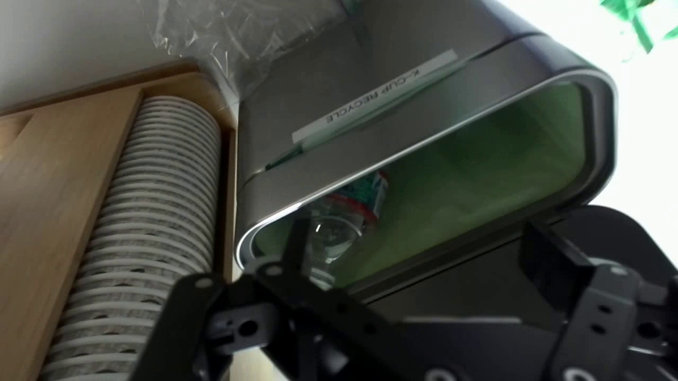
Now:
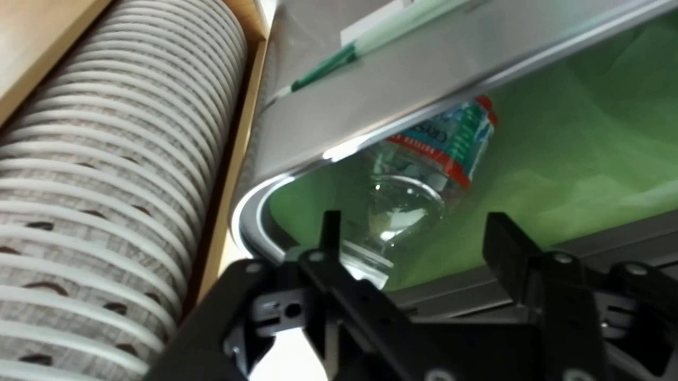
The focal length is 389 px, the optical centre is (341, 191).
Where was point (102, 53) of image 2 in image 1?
[137, 161]
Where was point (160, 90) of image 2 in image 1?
[180, 181]
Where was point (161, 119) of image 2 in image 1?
[183, 200]
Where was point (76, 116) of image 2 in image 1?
[136, 205]
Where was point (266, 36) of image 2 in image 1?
[235, 127]
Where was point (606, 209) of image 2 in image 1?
[452, 226]
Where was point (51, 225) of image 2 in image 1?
[142, 269]
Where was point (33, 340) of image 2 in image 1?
[150, 326]
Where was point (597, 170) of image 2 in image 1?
[447, 203]
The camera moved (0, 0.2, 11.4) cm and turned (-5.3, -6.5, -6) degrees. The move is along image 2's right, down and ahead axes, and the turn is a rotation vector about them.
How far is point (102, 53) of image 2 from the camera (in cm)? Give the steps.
In image 1: (137, 161)
Lens distortion: small
Corrected for the turn = (137, 161) rotated by (5.3, 6.5, 6) degrees = (194, 109)
Disparity in x = 194 - 102 = 92 px
Pixels from centre = 194 - 341 = -147 px
Depth = (focal length · move right - pixels from centre · move ahead) / disparity = (389 · 0 - (-147) · 11.4) / 92 = (0 - (-1675.8)) / 92 = 1675.8 / 92 = 18.2 cm
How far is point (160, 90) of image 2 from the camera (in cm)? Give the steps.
In image 1: (180, 181)
Lens distortion: small
Corrected for the turn = (180, 181) rotated by (5.3, 6.5, 6) degrees = (232, 132)
Disparity in x = 232 - 160 = 72 px
Pixels from centre = 232 - 341 = -109 px
Depth = (focal length · move right - pixels from centre · move ahead) / disparity = (389 · 0 - (-109) · 11.4) / 72 = (0 - (-1242.6)) / 72 = 1242.6 / 72 = 17.3 cm
